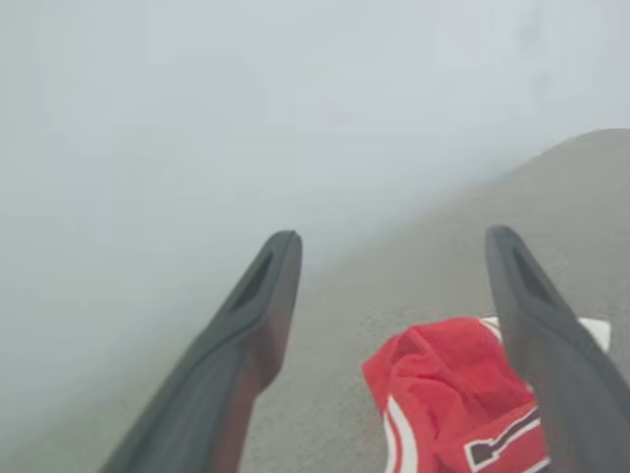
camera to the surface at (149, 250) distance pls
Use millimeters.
The depth is 545 mm.
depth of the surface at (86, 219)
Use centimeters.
The surface at (86, 219) sits about 51.1 cm away.
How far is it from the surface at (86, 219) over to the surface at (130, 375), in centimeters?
Around 19.8 cm, point to point.
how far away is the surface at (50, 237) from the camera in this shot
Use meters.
It's 0.506 m away.
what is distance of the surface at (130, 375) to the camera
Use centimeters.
It's 59.8 cm away.
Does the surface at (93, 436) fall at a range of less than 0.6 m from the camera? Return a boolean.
True
